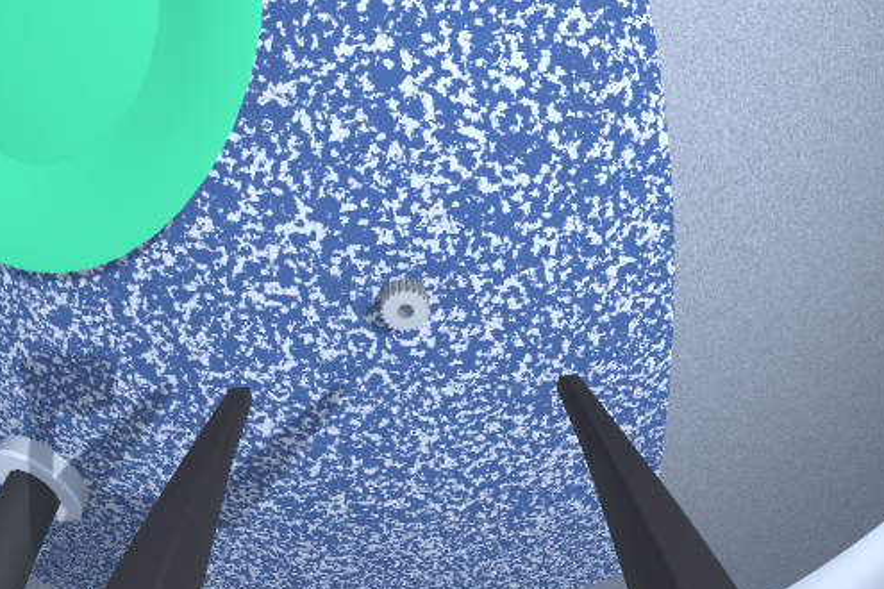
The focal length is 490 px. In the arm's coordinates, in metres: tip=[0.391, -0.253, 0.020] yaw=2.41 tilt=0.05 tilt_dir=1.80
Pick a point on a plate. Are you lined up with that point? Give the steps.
Plate: at (77, 22)
Spot straight below the gripper: (389, 234)
Error right in the picture: about -0.139 m
Error up in the picture: about 0.117 m
Picture right, in the arm's axes = (cos(yaw), sin(yaw)) = (cos(2.41), sin(2.41)) = (-0.744, 0.668)
Picture up, in the arm's axes = (-sin(yaw), cos(yaw)) = (-0.668, -0.744)
Move = error right * picture right + error up * picture up = -0.139 * (-0.744, 0.668) + 0.117 * (-0.668, -0.744) = (0.025, -0.180) m
Goal = tip + move = (0.391, -0.253) + (0.025, -0.180) = (0.416, -0.433) m
Length of the move = sqrt(0.025^2 + (-0.180)^2) = 0.182 m
Lined up (within 0.02 m)? 0.182 >= 0.02, so no
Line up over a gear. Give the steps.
Gear: at (404, 295)
Spot straight below the gripper: (389, 234)
Error right in the picture: about 0.006 m
Error up in the picture: about -0.026 m
Picture right, in the arm's axes = (cos(yaw), sin(yaw)) = (cos(2.41), sin(2.41)) = (-0.744, 0.668)
Picture up, in the arm's axes = (-sin(yaw), cos(yaw)) = (-0.668, -0.744)
Move = error right * picture right + error up * picture up = 0.006 * (-0.744, 0.668) + (-0.026) * (-0.668, -0.744) = (0.013, 0.023) m
Goal = tip + move = (0.391, -0.253) + (0.013, 0.023) = (0.404, -0.230) m
Length of the move = sqrt(0.013^2 + 0.023^2) = 0.026 m
Already lined up (within 0.02 m)? 0.026 >= 0.02, so no
